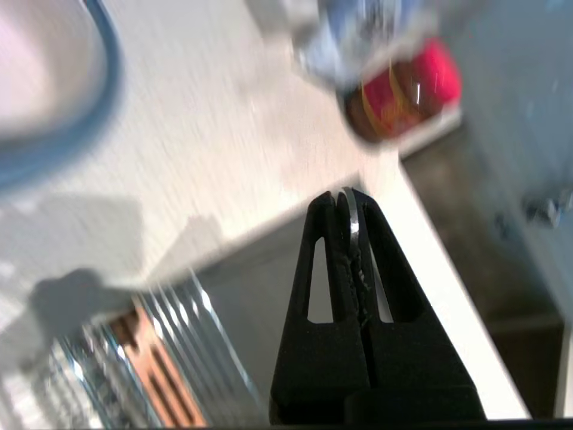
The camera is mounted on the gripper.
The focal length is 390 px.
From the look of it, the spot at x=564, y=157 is 810 millimetres from the camera.
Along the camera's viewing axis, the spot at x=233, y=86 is 421 millimetres out.
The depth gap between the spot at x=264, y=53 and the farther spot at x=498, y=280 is 452 millimetres.
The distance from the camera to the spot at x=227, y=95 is 414 millimetres.
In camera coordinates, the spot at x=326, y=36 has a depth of 440 millimetres.
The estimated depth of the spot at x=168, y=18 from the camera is 399 millimetres.
